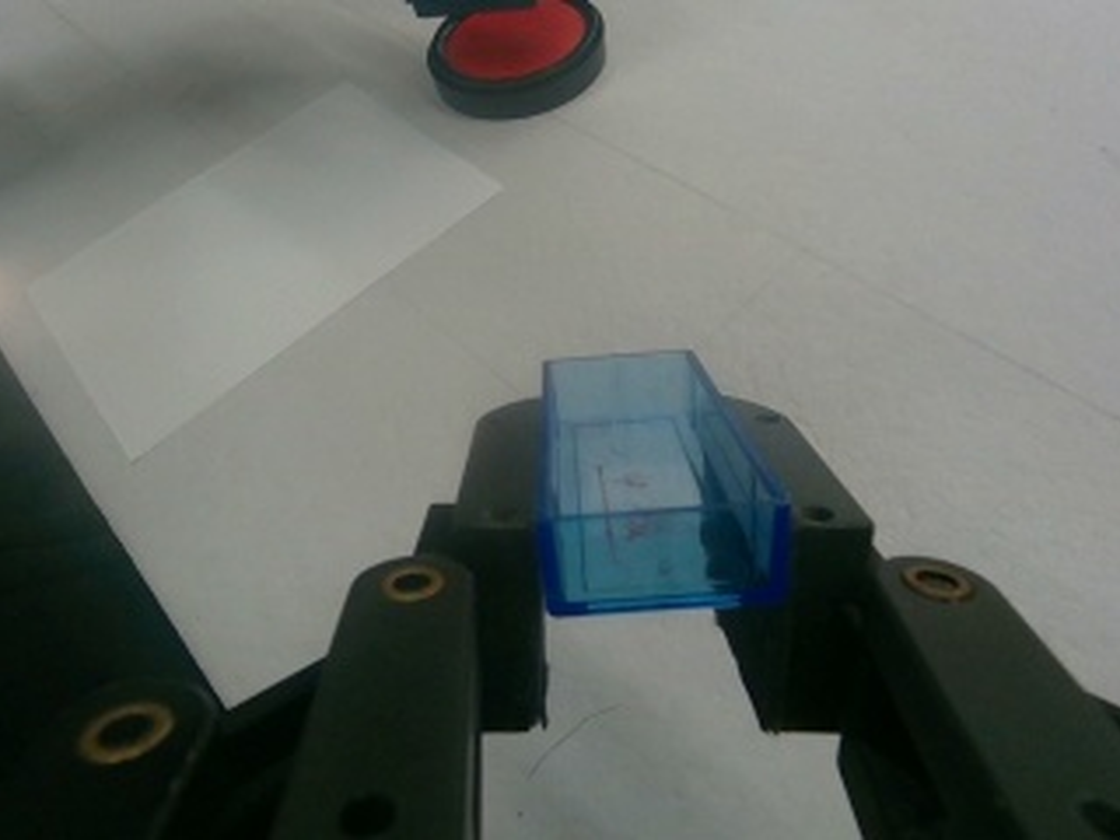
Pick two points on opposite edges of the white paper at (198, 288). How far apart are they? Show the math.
Physical span ≈ 14.4 cm
Edges: (79, 375), (414, 133)
Span in pixels = √((414 − 79)² + (375 − 133)²) = 413 px
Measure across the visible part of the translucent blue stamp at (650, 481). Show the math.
Physical span ≈ 2.5 cm
Edges: (544, 486), (775, 476)
Span in pixels = √((775 − 544)² + (486 − 476)²) = 231 px
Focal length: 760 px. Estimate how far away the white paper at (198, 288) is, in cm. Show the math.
Distance from the camera = focal length × physical span / span in pixels = 760 × 14.4 / 413 = 26.5 cm
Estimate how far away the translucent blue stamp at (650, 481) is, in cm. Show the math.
Distance from the camera = focal length × physical span / span in pixels = 760 × 2.5 / 231 = 8.2 cm
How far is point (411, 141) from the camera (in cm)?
28.5
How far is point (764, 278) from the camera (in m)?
0.22
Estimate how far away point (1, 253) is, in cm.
29.0
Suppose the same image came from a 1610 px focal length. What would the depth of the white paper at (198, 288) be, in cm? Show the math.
Distance from the camera = focal length × physical span / span in pixels = 1610 × 14.4 / 413 = 56.1 cm
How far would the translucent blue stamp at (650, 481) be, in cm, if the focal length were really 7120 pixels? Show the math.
Distance from the camera = focal length × physical span / span in pixels = 7120 × 2.5 / 231 = 77.1 cm
